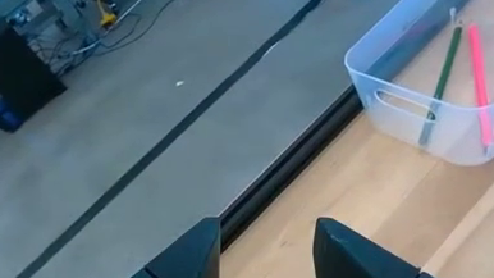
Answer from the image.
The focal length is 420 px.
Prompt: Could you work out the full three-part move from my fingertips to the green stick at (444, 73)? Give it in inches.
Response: right by 8.2 inches, up by 0.1 inches and forward by 13.3 inches

